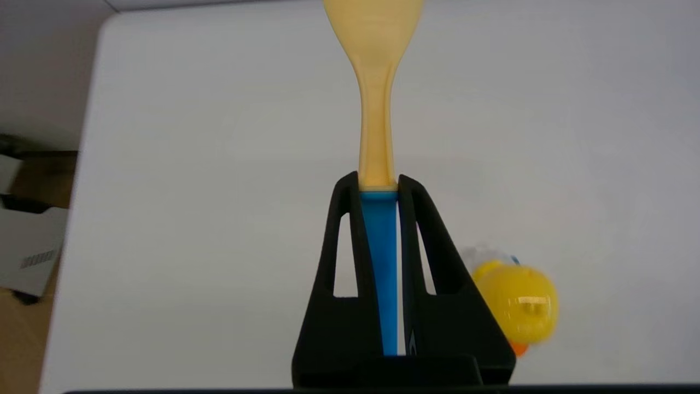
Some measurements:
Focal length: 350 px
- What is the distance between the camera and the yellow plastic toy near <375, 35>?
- 121mm
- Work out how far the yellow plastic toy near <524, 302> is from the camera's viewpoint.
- 222mm
